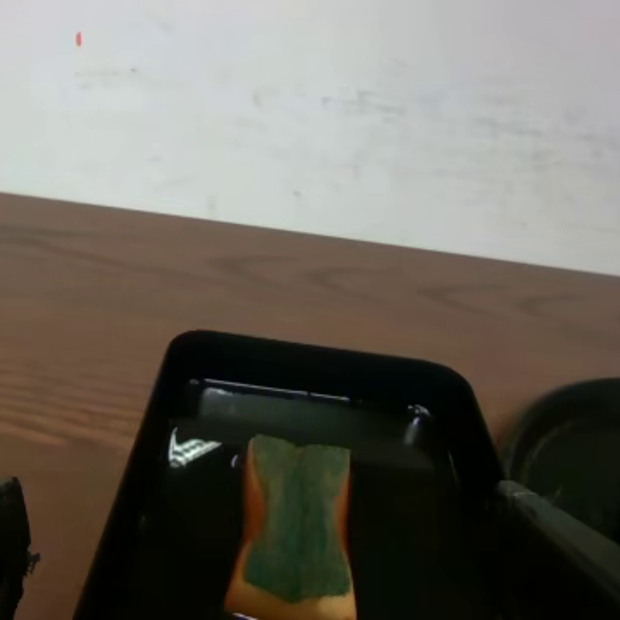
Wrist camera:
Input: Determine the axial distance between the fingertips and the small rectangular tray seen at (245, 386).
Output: I'd say 23.4 centimetres.
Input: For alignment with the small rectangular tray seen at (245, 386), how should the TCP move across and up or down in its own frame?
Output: Move 0.7 centimetres to the left and 13.2 centimetres down.
